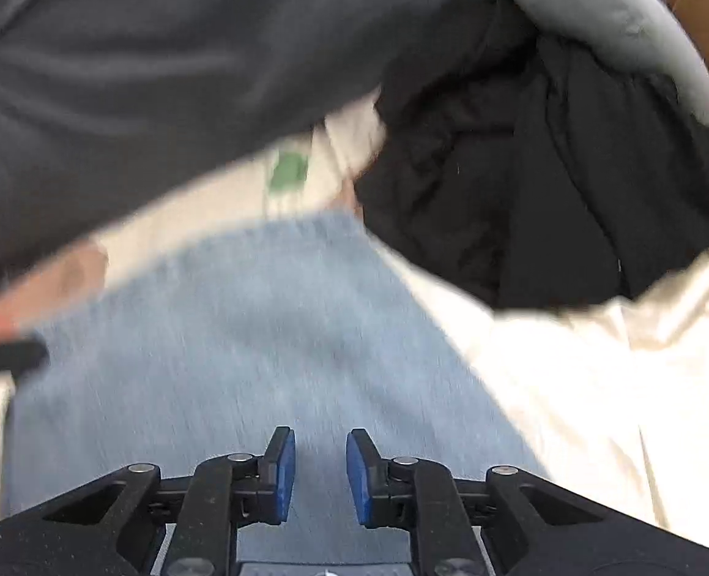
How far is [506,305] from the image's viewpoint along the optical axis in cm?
24.6

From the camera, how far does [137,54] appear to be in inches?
11.08

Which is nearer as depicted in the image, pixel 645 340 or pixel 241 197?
pixel 645 340

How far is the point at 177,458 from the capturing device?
17.2 cm

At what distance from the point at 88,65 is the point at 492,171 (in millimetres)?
295

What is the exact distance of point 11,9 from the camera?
215 millimetres

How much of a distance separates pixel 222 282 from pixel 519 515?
171mm

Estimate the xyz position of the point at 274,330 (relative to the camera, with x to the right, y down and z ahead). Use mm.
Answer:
(-35, 18, 197)

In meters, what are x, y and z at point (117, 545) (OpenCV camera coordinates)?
(-0.036, 0.039, 0.056)

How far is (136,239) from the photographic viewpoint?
332 mm

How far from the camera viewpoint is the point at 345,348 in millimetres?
192

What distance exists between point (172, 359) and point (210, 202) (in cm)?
18.7

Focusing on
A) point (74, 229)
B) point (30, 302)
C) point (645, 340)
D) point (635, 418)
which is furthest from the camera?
point (74, 229)

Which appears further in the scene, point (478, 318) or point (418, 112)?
point (418, 112)

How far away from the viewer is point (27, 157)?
0.281 metres

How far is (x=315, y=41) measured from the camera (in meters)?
0.314

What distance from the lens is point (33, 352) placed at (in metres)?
0.167

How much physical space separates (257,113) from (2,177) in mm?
215

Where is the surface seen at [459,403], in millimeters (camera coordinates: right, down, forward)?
(43, 45, 178)

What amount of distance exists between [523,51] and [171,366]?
32.4 centimetres

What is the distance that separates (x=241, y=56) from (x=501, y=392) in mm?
294

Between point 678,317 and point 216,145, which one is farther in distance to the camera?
point 216,145

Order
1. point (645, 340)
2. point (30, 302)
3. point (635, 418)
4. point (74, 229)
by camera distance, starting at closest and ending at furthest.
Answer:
point (635, 418)
point (645, 340)
point (30, 302)
point (74, 229)
